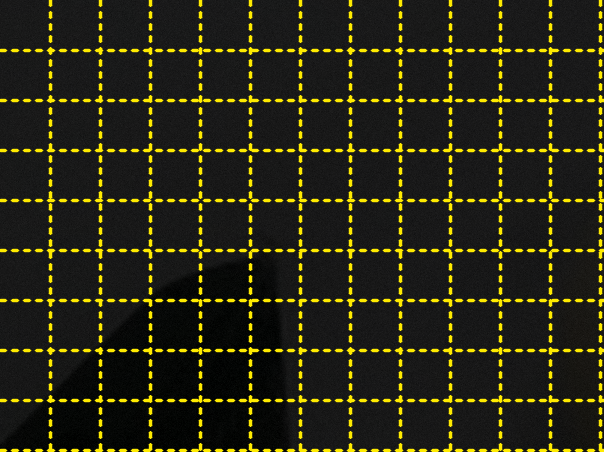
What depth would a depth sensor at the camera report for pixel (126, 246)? 18.6 centimetres
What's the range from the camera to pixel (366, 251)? 17.8 centimetres
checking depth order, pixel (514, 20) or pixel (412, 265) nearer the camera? Pixel (412, 265)
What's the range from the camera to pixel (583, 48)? 19.8 centimetres
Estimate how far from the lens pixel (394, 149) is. 19.0 centimetres
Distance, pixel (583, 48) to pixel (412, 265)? 6.2 centimetres
